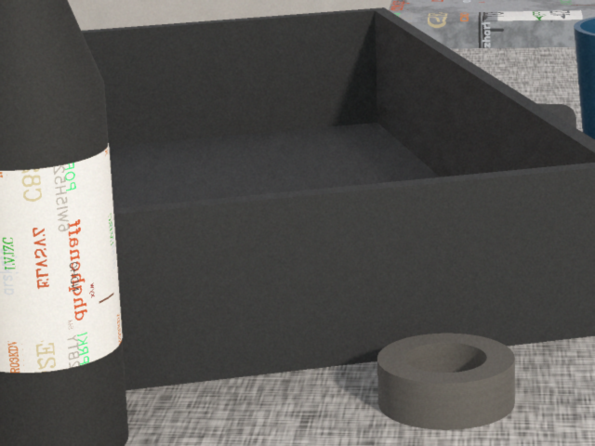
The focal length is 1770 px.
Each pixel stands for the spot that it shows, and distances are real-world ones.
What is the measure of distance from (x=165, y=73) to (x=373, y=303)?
39.3 cm

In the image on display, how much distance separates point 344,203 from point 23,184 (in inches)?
6.08

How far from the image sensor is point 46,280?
0.625m

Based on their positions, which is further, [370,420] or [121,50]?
[121,50]

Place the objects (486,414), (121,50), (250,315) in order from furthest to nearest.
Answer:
(121,50) → (250,315) → (486,414)

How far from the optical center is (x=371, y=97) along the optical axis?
1.121 metres

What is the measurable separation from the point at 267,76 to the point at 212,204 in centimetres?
40.6

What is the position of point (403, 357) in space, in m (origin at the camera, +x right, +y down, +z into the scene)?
(0.041, 0.053, 0.692)

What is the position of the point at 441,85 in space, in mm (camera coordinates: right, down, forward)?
(79, -76, 978)

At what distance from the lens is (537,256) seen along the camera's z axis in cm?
74.3

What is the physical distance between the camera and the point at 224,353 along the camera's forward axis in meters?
0.724

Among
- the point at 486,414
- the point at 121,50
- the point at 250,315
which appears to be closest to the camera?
the point at 486,414

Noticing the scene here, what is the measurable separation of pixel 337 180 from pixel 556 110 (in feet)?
0.422

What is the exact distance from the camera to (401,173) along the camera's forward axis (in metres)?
1.009

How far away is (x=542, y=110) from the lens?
2.749ft

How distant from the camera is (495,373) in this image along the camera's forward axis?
2.204 ft

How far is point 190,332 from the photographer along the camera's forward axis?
71.9cm

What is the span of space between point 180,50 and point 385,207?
393 millimetres

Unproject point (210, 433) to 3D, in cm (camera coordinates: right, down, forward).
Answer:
(-3.3, 8.0, 67.5)

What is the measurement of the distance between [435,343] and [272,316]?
6.9cm

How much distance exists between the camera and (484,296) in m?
0.743

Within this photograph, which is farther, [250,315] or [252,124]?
[252,124]

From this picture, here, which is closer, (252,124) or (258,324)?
(258,324)
